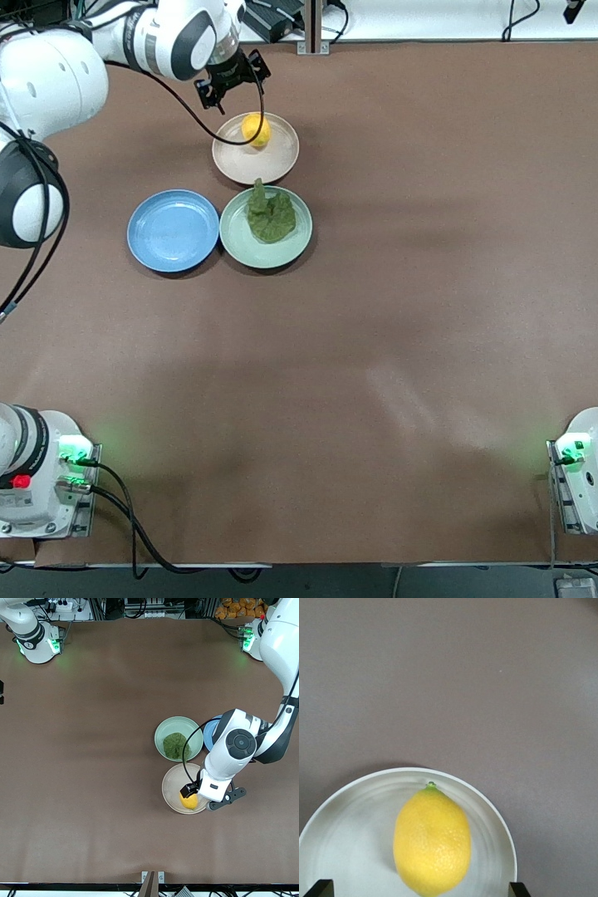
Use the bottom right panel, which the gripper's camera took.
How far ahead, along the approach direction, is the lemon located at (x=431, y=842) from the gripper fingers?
About 2.1 inches
